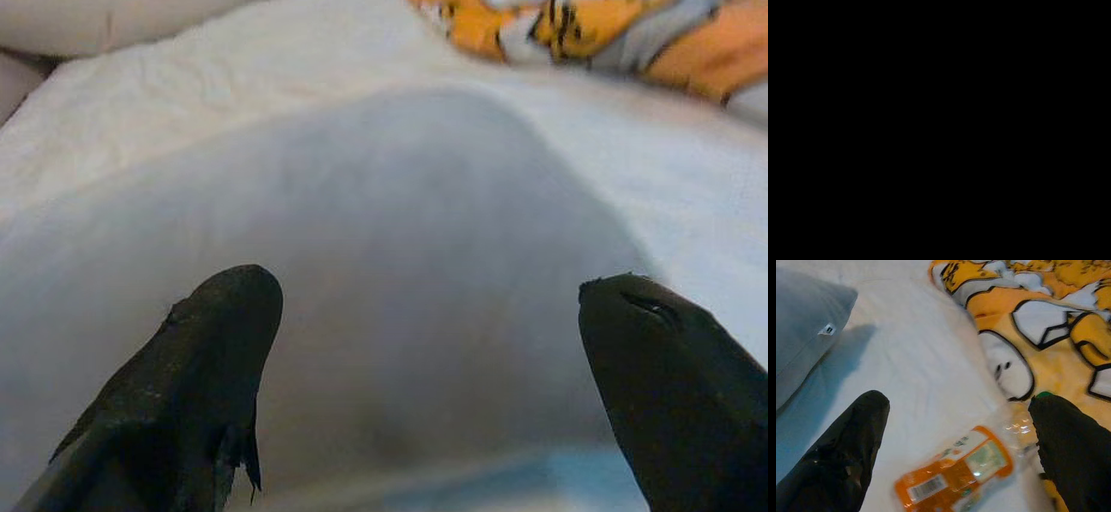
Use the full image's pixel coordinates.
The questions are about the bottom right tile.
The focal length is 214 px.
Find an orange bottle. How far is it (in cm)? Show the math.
Pixel: (957, 478)
Endpoints: (939, 454), (967, 496)
Apparent size = √((967 − 939)² + (496 − 454)²) = 50 px
Real size ≈ 3.9 cm
Distance = focal length × real size ÷ apparent size = 214 × 3.9 ÷ 50 = 16.7 cm
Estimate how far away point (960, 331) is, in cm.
37.2
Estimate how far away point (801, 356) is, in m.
0.24
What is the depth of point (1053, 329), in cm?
25.5
